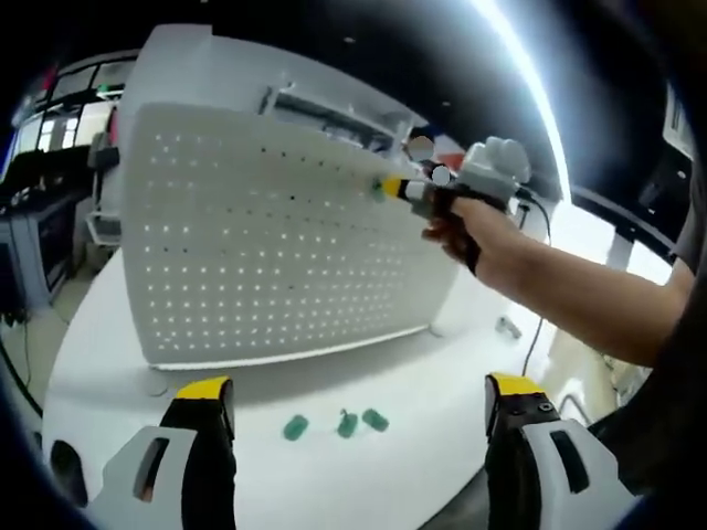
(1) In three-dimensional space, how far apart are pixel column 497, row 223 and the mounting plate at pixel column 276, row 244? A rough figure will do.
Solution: 26 cm.
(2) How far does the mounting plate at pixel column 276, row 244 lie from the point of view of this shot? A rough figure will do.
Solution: 30 cm.
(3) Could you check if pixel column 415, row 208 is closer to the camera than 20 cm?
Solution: No.
